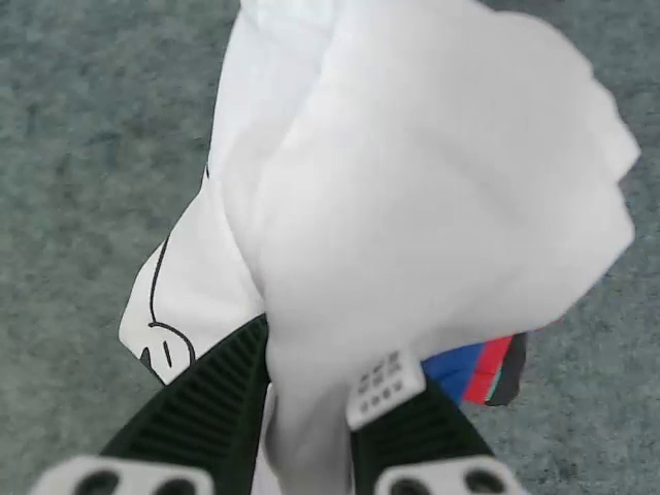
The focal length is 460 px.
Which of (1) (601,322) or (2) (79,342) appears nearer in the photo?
(2) (79,342)

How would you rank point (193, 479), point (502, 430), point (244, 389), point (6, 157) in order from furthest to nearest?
point (502, 430)
point (6, 157)
point (244, 389)
point (193, 479)

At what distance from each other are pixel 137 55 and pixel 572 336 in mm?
323

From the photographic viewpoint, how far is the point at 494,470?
0.074 meters

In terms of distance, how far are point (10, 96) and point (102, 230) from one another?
0.087 m

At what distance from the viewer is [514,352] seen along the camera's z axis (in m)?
0.277

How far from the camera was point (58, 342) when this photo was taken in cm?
26.4

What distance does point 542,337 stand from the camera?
0.312 m

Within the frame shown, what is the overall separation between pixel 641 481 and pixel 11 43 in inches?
19.20

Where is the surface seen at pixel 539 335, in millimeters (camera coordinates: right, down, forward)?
(133, 58, 311)

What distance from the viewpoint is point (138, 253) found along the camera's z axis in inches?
10.54

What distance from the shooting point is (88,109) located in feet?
0.852

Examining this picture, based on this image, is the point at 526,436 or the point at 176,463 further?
the point at 526,436

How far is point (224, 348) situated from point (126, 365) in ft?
0.638

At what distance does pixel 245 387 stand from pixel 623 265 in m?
0.306

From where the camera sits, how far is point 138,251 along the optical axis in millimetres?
268

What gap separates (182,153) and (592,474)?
0.344 meters

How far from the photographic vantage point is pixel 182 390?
94 millimetres

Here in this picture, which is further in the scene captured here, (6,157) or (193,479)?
(6,157)

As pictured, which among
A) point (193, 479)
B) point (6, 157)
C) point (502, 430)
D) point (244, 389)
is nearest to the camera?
point (193, 479)

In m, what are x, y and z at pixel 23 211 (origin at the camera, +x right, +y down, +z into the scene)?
(-0.175, -0.020, 0.257)

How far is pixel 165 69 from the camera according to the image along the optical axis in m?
0.265

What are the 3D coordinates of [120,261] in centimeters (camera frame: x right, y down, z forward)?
(-12.6, 0.8, 26.6)
